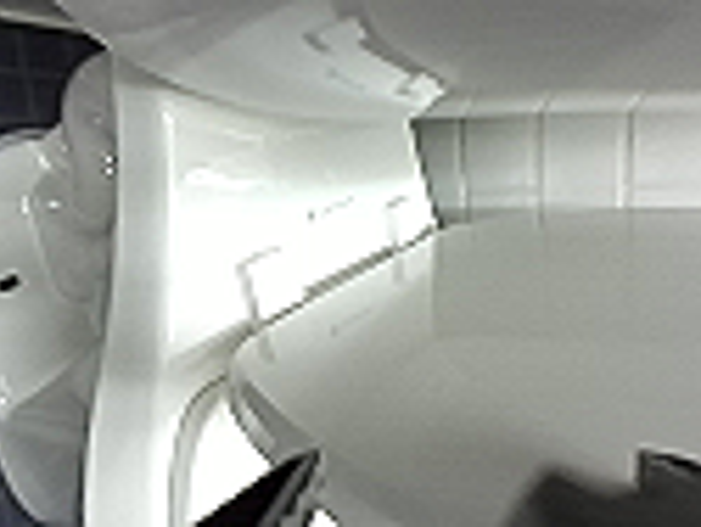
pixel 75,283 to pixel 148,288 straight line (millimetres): 383
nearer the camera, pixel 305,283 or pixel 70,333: pixel 305,283
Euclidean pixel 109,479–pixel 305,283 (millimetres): 156
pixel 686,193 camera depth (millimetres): 445
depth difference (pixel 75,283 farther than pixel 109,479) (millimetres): 319
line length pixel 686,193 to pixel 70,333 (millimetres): 669
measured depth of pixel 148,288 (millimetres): 267
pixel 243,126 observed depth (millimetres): 295
